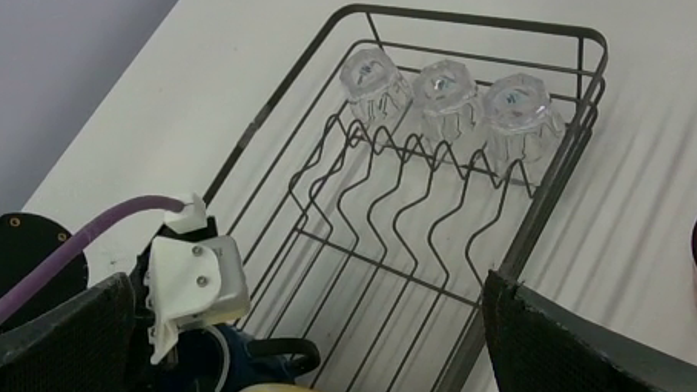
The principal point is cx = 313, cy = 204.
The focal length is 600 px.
State the position of the dark blue mug relative to the fingertips of the gripper as x, y, z values in m, with the camera axes being x right, y down, z forward.
(-0.062, 0.085, 0.270)
